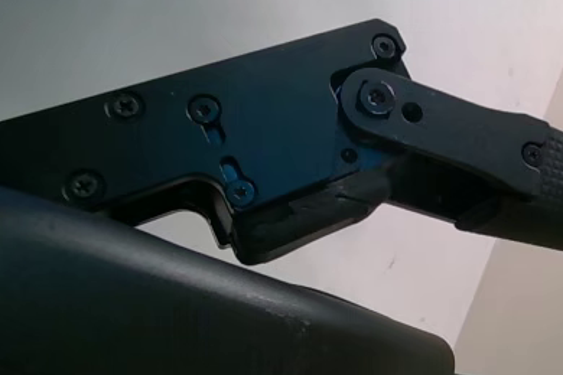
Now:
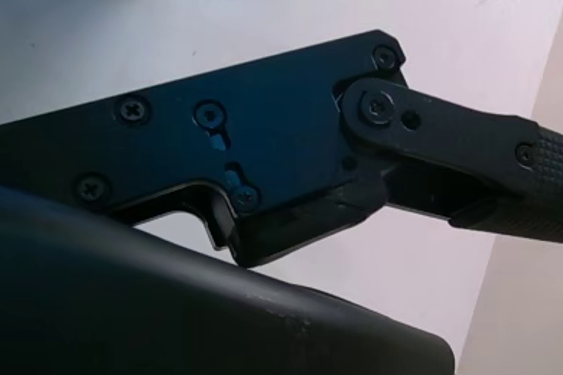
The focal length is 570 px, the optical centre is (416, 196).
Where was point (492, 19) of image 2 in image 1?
out of view
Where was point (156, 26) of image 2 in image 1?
out of view
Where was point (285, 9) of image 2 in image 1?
out of view
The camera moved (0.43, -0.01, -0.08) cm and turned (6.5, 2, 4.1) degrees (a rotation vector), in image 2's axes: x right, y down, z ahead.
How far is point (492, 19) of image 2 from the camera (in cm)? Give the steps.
In image 1: out of view, so can't triangulate
Estimated depth ≈ 49.4 cm
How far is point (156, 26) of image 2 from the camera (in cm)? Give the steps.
In image 1: out of view, so can't triangulate
Estimated depth ≈ 22.5 cm
